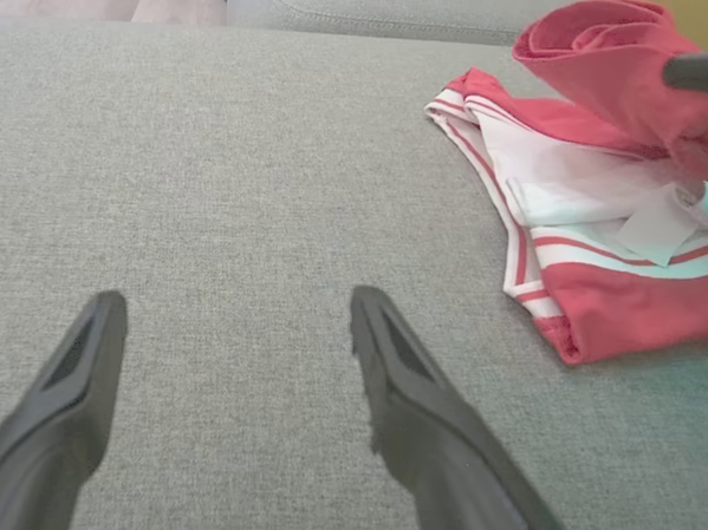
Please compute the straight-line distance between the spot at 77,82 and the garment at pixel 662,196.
0.312 m
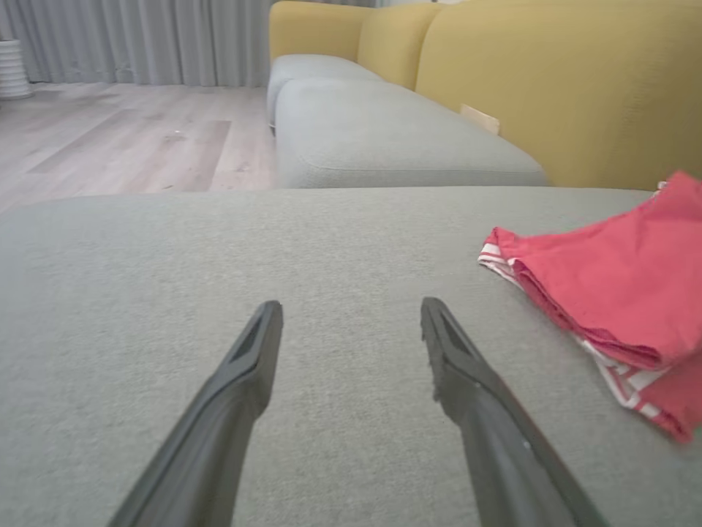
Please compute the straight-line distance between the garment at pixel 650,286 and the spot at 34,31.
4.337 m
